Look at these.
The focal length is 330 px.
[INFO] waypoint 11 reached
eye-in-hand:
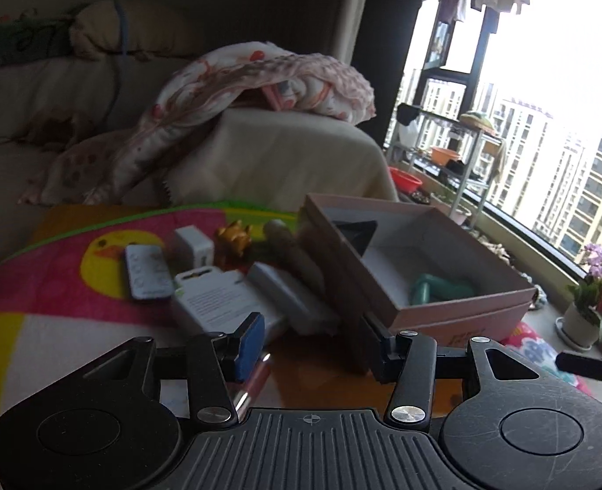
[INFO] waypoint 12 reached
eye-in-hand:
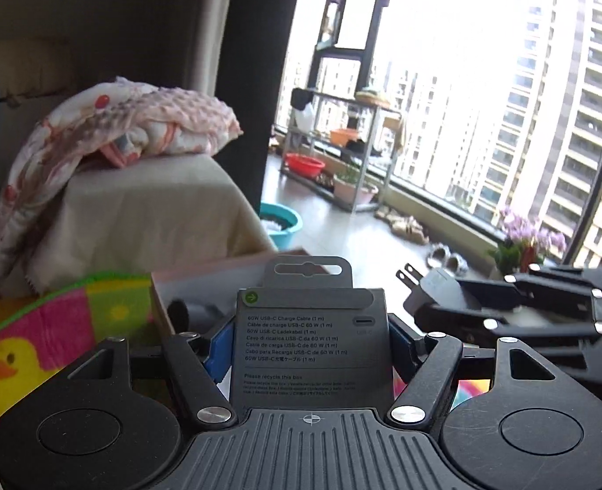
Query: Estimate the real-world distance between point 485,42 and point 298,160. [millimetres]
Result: Close to 1782 millimetres.
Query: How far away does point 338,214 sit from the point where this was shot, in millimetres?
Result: Approximately 2207 millimetres.
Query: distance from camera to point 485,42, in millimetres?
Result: Depth: 1713 millimetres.
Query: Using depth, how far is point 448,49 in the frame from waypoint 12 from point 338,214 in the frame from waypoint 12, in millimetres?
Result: Around 1512 millimetres.
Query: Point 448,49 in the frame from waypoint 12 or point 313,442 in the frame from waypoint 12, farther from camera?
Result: Point 448,49 in the frame from waypoint 12 is further.
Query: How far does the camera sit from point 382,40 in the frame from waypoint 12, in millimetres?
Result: Somewhere near 2265 millimetres.
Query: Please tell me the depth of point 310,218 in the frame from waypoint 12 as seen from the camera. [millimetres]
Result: Point 310,218 in the frame from waypoint 12 sits about 2044 millimetres away.
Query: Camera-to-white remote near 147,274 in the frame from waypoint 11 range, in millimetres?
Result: It's about 269 millimetres away.
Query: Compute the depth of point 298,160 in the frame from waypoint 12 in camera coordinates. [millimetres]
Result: The camera is 2687 millimetres from point 298,160 in the frame from waypoint 12.
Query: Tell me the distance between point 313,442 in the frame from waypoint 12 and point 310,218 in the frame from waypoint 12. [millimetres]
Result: They're about 2001 millimetres apart.
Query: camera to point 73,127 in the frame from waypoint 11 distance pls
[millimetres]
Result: That's 638 millimetres.
